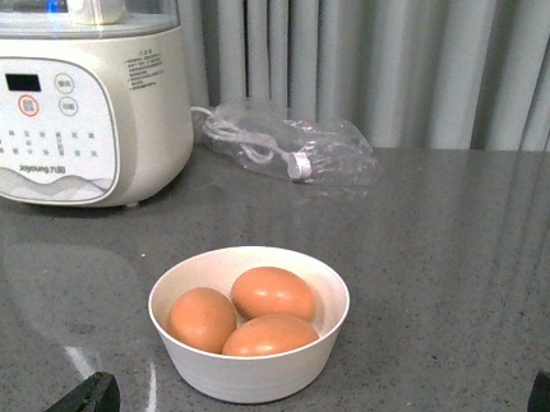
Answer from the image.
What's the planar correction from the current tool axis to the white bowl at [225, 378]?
34 mm to the left / 113 mm down

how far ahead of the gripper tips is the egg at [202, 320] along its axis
About 164 mm

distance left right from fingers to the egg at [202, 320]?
49 mm to the left

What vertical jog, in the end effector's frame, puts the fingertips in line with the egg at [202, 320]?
101 mm down

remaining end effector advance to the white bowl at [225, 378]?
About 129 mm

